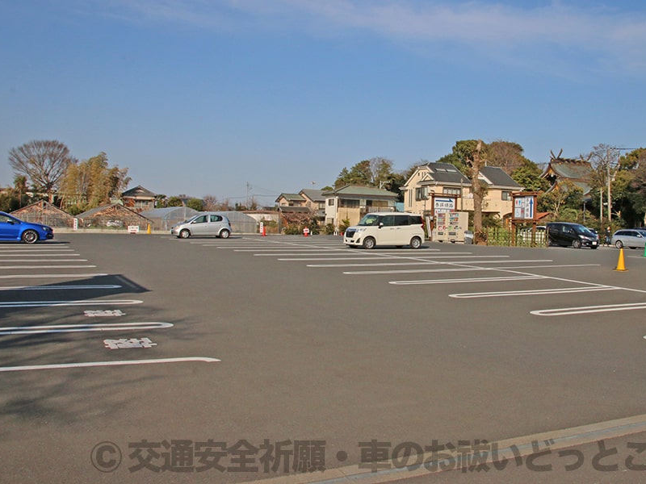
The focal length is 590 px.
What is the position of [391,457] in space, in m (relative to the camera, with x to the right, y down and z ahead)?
(0.51, 1.60, 4.32)

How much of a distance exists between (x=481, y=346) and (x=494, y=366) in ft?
3.65

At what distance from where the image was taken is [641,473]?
410cm

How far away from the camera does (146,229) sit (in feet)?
172

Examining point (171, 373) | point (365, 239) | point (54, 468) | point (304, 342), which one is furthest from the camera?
point (365, 239)

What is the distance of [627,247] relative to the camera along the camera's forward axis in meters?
41.5

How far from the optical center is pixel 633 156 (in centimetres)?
7095

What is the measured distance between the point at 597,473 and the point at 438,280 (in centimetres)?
1200

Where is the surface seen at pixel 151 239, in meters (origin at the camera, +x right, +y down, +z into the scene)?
(-10.17, -0.17, 34.88)

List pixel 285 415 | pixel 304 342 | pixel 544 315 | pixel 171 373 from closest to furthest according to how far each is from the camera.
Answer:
pixel 285 415 < pixel 171 373 < pixel 304 342 < pixel 544 315

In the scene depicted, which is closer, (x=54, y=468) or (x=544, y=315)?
(x=54, y=468)

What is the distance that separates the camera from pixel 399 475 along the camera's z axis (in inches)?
159

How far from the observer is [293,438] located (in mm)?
4614

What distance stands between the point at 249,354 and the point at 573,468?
164 inches

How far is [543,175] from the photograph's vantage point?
66804mm

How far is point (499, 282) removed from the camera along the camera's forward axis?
51.9 feet

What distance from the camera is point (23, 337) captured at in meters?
7.88

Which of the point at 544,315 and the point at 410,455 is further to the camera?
the point at 544,315

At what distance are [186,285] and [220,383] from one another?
26.3 ft

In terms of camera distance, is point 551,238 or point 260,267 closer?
point 260,267

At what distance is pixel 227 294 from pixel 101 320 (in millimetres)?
3507

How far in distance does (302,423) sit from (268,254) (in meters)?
19.1

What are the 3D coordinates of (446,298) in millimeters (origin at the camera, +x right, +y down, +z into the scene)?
(2723, 1233, 12805)
